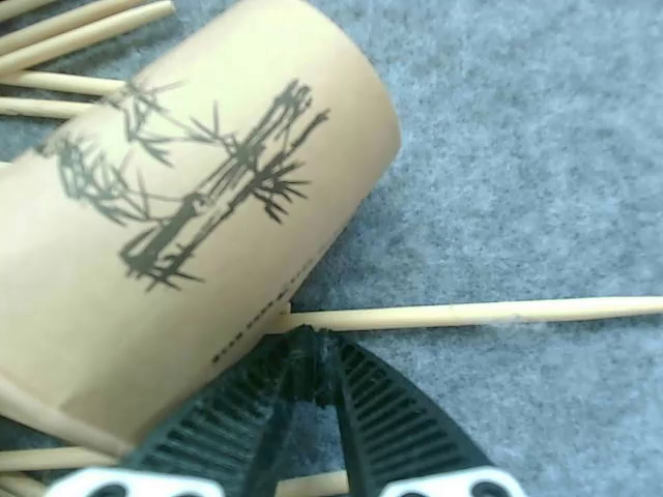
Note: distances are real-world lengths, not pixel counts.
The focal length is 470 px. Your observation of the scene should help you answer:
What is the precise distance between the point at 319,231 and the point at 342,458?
0.066 m

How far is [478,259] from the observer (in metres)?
0.131

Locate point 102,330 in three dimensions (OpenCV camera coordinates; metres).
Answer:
(-0.042, 0.014, 0.082)

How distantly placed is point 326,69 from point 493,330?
0.080m

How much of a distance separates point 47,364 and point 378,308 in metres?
0.081

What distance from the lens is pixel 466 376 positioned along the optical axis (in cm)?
12.6

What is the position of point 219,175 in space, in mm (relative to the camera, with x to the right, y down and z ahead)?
(-22, -13, 84)

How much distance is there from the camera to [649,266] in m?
0.123

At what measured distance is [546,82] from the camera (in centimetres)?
13.5

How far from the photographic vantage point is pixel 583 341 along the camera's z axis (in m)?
0.124

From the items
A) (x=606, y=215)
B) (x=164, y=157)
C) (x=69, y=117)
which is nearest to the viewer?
(x=164, y=157)

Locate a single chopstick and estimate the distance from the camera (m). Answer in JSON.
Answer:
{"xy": [478, 312], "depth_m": 0.125}

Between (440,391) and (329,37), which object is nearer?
(329,37)

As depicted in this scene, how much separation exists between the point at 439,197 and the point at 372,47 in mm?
52

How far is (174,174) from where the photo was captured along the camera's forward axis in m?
0.081

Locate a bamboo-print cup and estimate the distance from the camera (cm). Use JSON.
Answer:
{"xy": [176, 227], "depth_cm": 8.2}

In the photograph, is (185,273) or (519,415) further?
(519,415)

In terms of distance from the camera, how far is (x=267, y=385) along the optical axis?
101 millimetres

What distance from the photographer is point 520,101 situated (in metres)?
0.135
